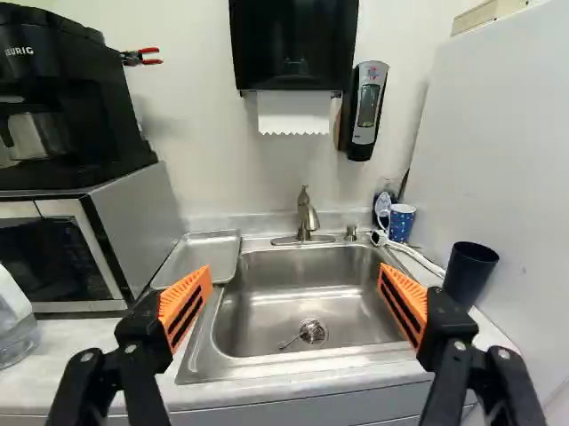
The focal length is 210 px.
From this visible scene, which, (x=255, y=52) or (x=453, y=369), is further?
(x=255, y=52)

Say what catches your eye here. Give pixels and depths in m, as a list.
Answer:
- blue-patterned cup (402, 222): 0.783 m
- refrigerator (501, 159): 0.474 m
- tray (199, 255): 0.783 m
- dark cup (468, 273): 0.478 m

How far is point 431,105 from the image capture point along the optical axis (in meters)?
0.693

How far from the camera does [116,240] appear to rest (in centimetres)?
47.6

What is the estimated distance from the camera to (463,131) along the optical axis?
57.5 cm

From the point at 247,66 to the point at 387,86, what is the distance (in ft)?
1.667

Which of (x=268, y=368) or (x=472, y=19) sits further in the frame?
(x=472, y=19)

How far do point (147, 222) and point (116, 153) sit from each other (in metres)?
0.196

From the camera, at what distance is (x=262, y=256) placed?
810 millimetres

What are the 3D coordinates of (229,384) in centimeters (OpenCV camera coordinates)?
(-11.9, 30.9, 39.7)

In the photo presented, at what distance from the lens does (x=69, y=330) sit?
492 millimetres

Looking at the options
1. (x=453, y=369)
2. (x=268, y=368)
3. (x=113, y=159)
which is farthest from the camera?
(x=113, y=159)

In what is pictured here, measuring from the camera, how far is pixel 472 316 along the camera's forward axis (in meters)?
0.524

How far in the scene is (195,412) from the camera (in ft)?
1.288

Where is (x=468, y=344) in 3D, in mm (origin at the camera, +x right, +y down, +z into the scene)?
(90, 63, 106)

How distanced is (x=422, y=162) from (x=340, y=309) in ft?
2.014

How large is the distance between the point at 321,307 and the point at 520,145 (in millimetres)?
726

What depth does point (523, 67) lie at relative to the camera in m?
0.413
